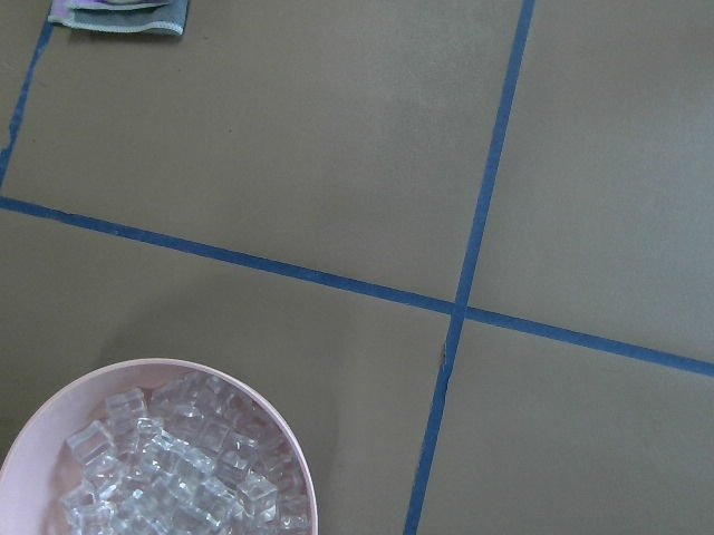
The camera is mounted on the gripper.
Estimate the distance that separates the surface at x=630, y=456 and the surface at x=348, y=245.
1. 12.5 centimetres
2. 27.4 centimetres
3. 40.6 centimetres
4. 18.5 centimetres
2.
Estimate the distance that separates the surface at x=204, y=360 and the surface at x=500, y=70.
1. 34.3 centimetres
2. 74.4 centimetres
1.
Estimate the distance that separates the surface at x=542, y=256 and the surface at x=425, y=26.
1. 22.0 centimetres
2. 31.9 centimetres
1.
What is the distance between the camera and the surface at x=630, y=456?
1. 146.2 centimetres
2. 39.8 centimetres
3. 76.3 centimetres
2.
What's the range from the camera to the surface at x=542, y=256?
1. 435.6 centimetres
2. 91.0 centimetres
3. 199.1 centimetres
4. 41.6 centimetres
4.
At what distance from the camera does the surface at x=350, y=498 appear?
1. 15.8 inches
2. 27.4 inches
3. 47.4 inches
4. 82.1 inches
1.
